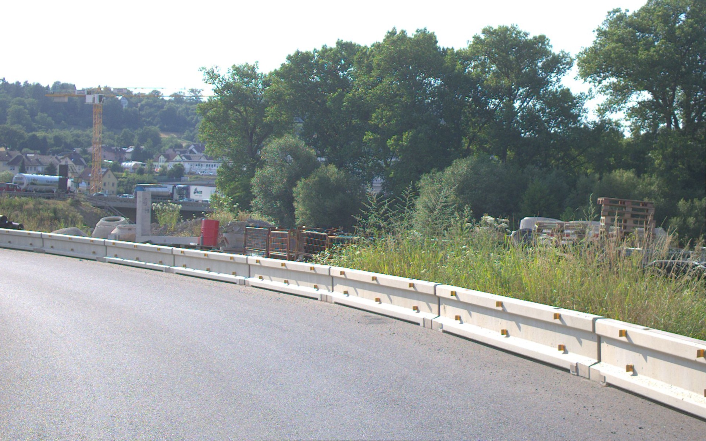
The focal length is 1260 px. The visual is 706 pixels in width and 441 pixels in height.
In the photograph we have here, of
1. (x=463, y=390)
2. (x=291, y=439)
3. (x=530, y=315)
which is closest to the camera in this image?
(x=291, y=439)

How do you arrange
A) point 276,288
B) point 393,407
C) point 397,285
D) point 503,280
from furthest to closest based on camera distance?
point 276,288
point 397,285
point 503,280
point 393,407

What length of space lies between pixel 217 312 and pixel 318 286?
2.75 meters

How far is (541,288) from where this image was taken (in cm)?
1258

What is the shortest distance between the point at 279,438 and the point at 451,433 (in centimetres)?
112

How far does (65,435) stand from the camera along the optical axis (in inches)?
329

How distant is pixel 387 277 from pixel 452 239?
7.71 ft

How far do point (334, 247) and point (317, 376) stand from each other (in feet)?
33.2

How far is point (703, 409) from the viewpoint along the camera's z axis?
842 cm

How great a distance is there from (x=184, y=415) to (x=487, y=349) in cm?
442

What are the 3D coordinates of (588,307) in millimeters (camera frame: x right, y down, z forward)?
(2222, 845, 11763)

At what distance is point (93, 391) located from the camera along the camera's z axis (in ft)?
32.9

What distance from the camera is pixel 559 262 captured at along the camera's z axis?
501 inches

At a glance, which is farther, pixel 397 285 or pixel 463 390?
pixel 397 285

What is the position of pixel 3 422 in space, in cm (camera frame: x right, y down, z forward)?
(-240, 142, 872)

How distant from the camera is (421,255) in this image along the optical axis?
685 inches

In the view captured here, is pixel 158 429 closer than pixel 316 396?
Yes

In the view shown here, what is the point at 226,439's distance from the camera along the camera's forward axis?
8005 millimetres

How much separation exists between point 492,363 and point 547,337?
1.80 feet

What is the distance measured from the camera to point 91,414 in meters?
8.99

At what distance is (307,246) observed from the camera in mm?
21883

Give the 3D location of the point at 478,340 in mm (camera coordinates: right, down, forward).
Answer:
(1339, 1295, 13182)

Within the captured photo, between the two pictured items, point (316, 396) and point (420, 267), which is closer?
point (316, 396)
